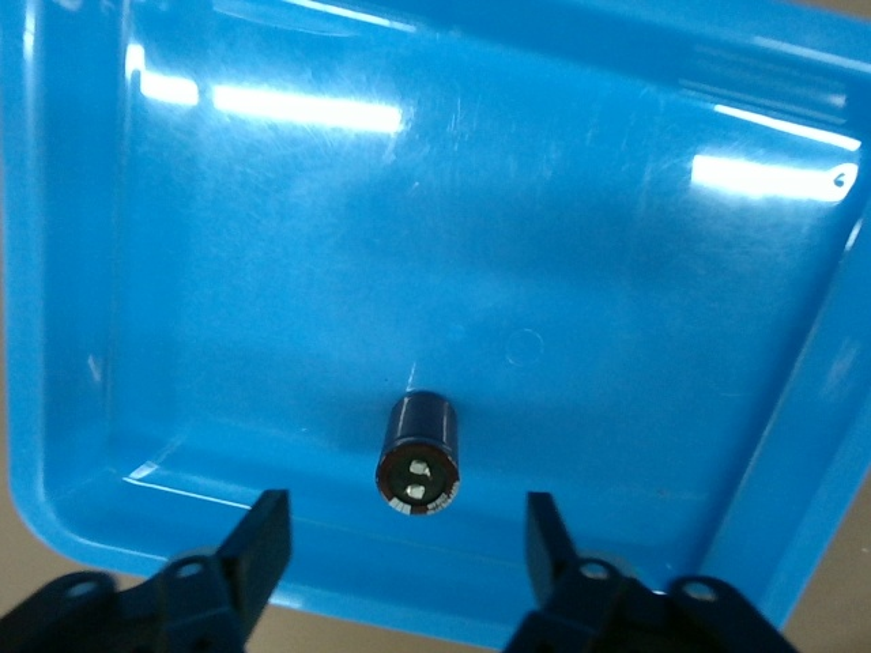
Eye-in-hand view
Operator: Which way across the photo must the capacitor at (418, 455) be dragged so that it reaches the blue tray at (80, 272)? Answer right or left.
Robot: left
Operator: Assuming the blue tray at (80, 272) stays put, should the capacitor at (418, 455) be carried down or up in the picture to reach it?
Robot: up
Operator: If the camera-carrying gripper advances 0.09 metres, do the fingertips stop short of the point even with the blue tray at (80, 272)? True or false?
Robot: false
